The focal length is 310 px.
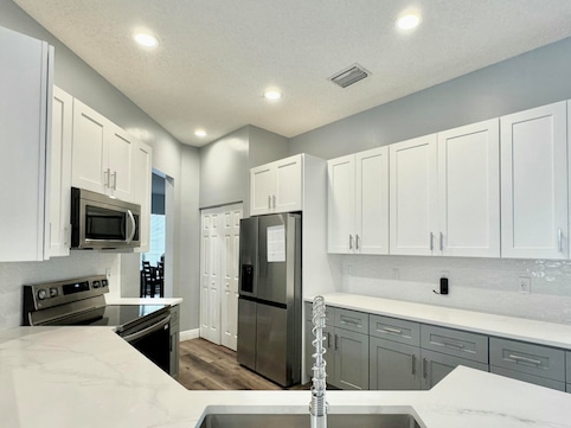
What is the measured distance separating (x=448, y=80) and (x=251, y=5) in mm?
1827

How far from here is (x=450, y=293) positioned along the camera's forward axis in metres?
2.60

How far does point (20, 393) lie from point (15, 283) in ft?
4.19

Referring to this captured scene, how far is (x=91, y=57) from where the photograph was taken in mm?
2689

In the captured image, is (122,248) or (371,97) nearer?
(122,248)

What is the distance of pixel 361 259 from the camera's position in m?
3.31

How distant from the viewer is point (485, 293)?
240 centimetres

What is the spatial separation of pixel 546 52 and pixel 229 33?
2.32m

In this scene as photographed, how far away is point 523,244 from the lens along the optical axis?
205 centimetres

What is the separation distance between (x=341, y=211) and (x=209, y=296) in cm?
251

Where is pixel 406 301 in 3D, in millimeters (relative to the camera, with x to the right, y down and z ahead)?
(1176, 851, 2869)

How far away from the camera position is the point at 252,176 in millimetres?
3844

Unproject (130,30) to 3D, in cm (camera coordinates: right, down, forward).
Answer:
(-106, -126, 233)

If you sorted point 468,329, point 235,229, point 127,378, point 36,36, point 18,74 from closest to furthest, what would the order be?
point 127,378
point 18,74
point 468,329
point 36,36
point 235,229

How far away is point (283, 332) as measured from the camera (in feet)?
9.90

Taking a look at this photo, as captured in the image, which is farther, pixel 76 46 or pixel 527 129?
pixel 76 46

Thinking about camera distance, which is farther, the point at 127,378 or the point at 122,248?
the point at 122,248

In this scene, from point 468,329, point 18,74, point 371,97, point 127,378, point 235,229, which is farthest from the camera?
point 235,229

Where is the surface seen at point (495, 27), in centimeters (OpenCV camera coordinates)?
(143, -125, 214)

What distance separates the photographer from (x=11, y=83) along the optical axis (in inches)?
57.1

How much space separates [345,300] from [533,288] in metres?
1.47

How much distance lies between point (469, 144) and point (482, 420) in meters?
2.11

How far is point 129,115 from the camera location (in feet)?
11.2
